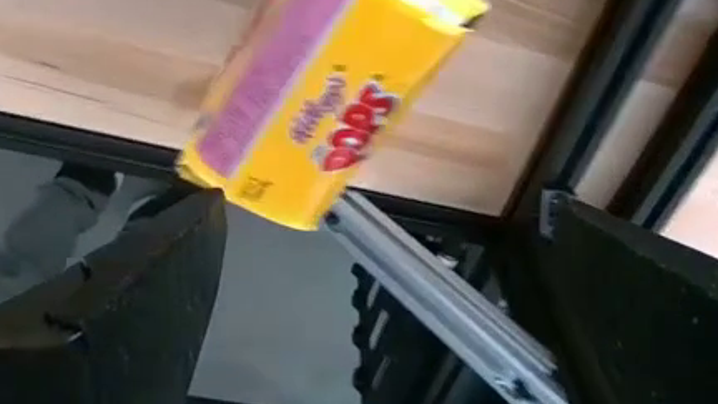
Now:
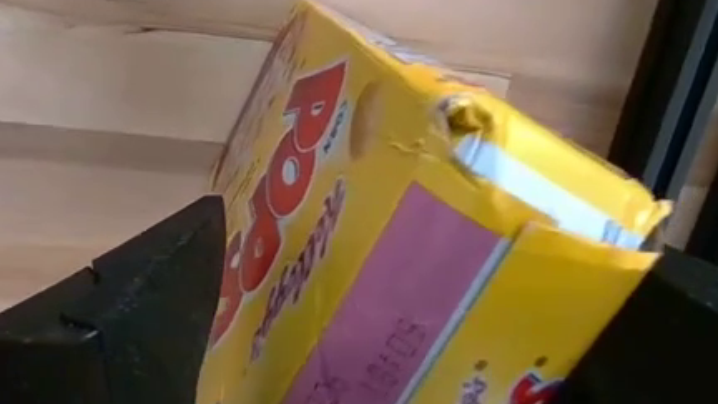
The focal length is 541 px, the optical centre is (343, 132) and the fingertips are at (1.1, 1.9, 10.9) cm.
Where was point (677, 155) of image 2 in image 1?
[637, 47]
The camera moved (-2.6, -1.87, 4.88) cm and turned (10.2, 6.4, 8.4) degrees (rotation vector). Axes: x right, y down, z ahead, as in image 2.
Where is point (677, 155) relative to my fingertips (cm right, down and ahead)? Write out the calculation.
Same point in image 1: (637, 47)
Lens distortion: small
With the camera's turn undone = (637, 47) rotated by (-10.2, -6.4, -8.4) degrees = (551, 111)
Disparity in x = 551 - 677 = -126 px
Pixels from centre = 551 - 343 = 208 px
Depth = (focal length · move right - pixels from centre · move ahead) / disparity = (541 · (-2.6) - 208 · 4.88) / (-126) = (-1406.6 - 1015.04) / (-126) = -2421.64 / (-126) = 19.2 cm
Right of the camera = (x - centre x) · depth / focal length = (677 - 343) · 19.2 / 541 = 11.9 cm
Down from the camera = (y - centre y) · depth / focal length = (155 - 132) · 19.2 / 541 = 0.8 cm
Offset = (right, down, depth) - fingertips = (11.9, 0.8, 19.2) - (1.1, 1.9, 10.9) = (10.8, -1.1, 8.3) cm
If I closed now, would that point be between the fingertips? no
